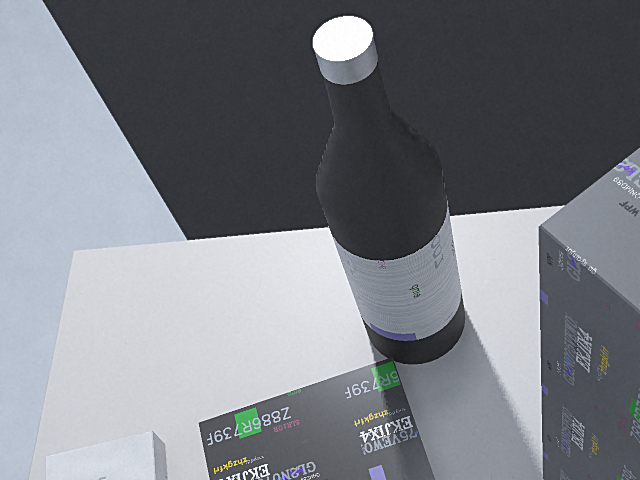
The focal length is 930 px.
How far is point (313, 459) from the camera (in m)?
0.653
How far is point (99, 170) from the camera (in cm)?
199.2
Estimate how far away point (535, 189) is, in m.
1.039
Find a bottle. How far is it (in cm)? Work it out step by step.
Location: (386, 205)
Edges: (319, 200), (443, 180)
Size in the image = √((443 - 319)² + (200 - 180)²) = 126 px
Real size ≈ 7.4 cm
Distance = focal length · real size / size in the image = 930 · 7.4 / 126 = 54.6 cm
